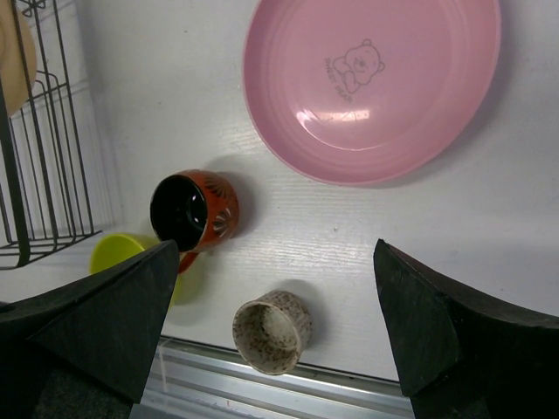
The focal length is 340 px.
Question: am I lined up on the pink plate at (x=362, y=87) to within 5 cm
Yes or no?
Answer: No

Question: If the end effector travels 4 cm straight along where it's pointed, does it stop short of the probably grey-beige cup? Yes or no?
Answer: Yes

Question: Depth of the pink plate from the viewer? Use cm. Tell me briefly.
Answer: Looks like 29 cm.

Question: Hey, is the red-orange mug within 18 cm of your fingertips right now? Yes or no?
Answer: No

